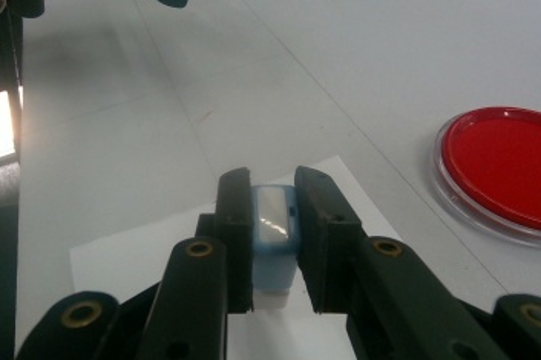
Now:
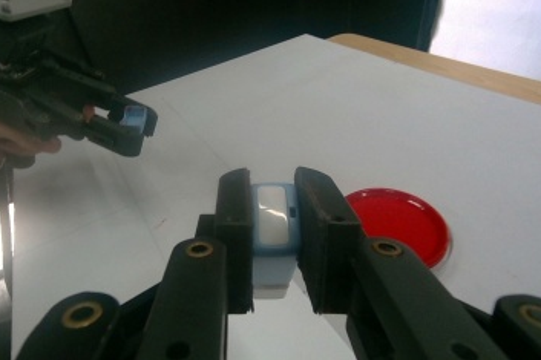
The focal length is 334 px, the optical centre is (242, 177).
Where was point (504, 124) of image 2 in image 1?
out of view
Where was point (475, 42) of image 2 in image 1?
out of view
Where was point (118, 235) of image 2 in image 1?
[150, 124]
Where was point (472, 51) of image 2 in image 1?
out of view
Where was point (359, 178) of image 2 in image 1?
[475, 92]
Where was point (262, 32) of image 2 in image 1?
out of view
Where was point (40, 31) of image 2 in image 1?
out of view
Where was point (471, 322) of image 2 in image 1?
on the gripper
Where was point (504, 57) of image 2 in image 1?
out of view
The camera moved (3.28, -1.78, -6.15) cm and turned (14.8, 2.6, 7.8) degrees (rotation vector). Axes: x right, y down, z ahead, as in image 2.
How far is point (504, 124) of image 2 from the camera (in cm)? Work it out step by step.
In image 1: out of view, so can't triangulate
Estimated depth: about 31.9 cm
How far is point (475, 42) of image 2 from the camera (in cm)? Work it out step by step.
In image 1: out of view, so can't triangulate
Estimated depth: about 142.0 cm
